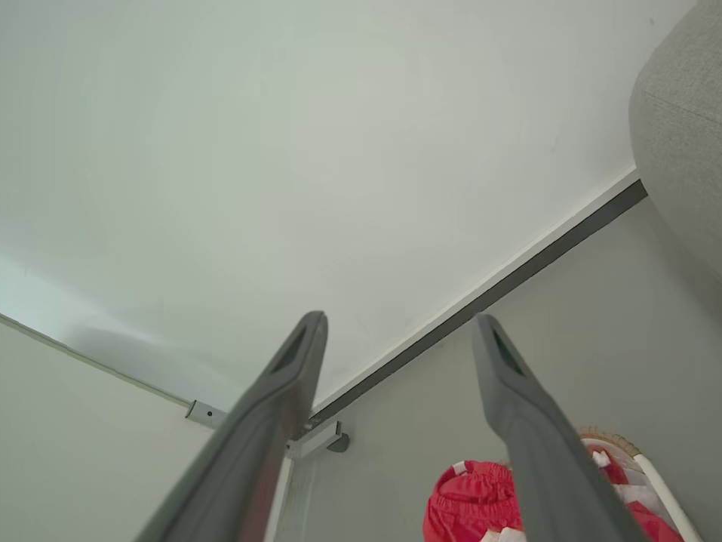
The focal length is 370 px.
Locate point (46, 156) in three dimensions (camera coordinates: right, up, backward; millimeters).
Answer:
(-571, 207, -728)

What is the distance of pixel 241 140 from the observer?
0.676m

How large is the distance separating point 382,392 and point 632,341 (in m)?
0.641

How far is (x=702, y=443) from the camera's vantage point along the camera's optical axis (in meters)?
0.368

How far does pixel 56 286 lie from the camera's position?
3.006ft

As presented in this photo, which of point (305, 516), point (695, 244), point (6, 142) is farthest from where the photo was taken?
point (305, 516)

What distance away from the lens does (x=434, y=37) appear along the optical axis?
55.2 centimetres

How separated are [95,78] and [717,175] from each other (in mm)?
827

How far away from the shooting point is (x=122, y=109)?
66.5cm

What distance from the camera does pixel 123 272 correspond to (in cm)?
87.8

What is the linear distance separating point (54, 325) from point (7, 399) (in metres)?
0.345

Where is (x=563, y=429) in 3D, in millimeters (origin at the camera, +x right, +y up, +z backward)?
(39, -31, -65)

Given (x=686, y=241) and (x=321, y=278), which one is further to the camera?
(x=321, y=278)

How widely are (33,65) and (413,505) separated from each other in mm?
1001

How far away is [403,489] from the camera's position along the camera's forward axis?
2.378ft

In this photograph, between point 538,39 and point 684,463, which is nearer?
point 684,463

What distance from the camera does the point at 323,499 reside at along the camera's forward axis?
3.062 feet

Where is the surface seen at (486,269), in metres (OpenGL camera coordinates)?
(0.271, 0.004, -0.780)

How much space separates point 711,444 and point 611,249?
380mm

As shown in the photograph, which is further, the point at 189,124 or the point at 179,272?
the point at 179,272

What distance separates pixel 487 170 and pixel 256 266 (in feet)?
1.688

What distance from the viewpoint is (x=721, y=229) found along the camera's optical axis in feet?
0.847

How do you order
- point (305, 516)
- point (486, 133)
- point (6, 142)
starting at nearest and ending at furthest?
point (486, 133)
point (6, 142)
point (305, 516)
